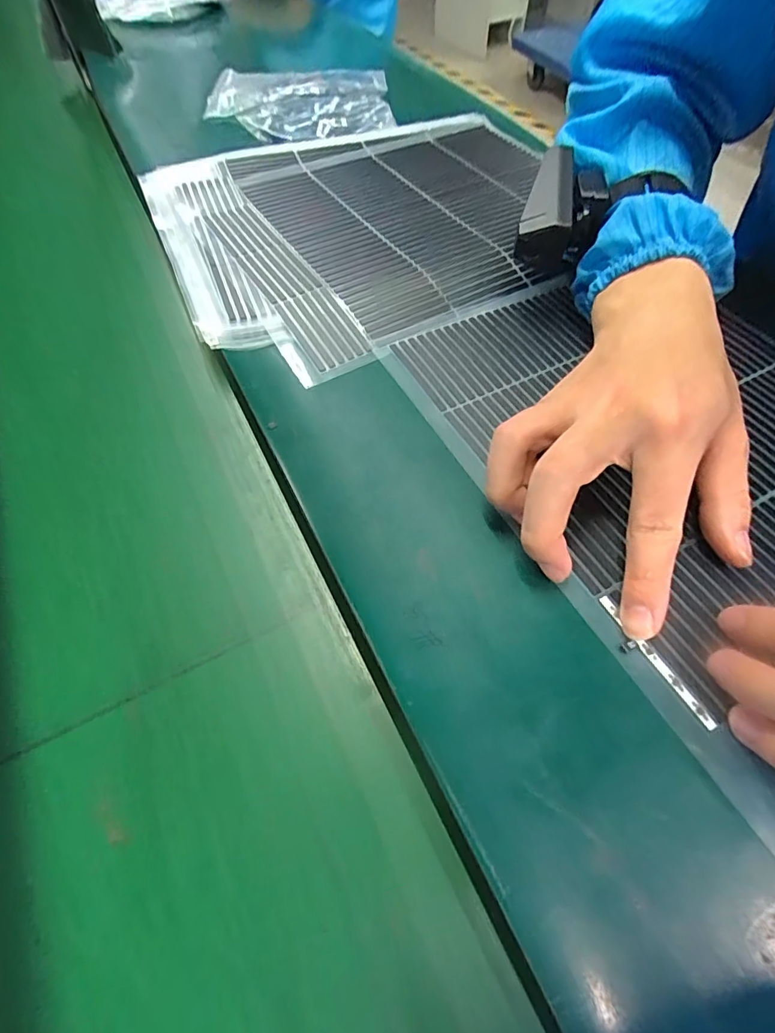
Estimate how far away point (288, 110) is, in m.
0.46
